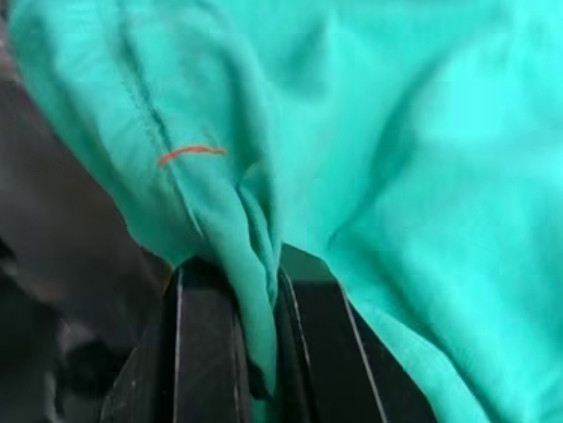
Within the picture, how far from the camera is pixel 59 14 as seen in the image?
114 millimetres

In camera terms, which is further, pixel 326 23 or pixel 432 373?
pixel 326 23

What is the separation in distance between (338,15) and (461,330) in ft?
0.351

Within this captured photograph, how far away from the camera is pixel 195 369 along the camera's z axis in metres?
0.065

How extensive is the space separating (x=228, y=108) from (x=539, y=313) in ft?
0.231

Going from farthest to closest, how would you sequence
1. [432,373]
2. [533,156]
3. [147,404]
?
[533,156] > [432,373] > [147,404]

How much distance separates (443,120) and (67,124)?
91 millimetres

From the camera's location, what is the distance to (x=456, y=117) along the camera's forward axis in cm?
15.3

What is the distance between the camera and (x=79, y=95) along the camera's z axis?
0.100 metres

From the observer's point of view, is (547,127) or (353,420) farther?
(547,127)

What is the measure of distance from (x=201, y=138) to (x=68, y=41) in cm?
3.8

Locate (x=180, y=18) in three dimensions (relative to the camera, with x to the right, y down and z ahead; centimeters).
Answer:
(-2.0, -3.8, 11.5)

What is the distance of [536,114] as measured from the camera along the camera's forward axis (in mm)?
173

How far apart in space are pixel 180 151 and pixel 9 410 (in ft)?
2.637

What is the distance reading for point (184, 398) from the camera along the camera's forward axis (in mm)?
62

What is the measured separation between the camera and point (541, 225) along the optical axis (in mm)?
130

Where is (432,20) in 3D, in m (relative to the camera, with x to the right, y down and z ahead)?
(0.046, -0.059, 0.189)

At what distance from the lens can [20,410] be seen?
2.530 feet

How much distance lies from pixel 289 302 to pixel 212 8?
0.073 meters

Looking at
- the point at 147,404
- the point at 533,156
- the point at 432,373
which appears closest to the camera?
the point at 147,404

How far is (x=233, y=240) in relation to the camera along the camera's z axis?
3.04 inches

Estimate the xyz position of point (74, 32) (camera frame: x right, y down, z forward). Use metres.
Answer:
(-0.040, -0.035, 0.111)

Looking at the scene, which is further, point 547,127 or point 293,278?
point 547,127
